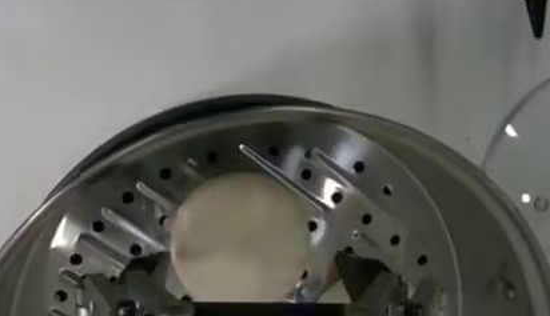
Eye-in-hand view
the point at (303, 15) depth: 0.409m.
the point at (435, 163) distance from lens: 0.211m.
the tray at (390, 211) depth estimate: 0.283m.
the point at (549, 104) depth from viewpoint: 0.486m.
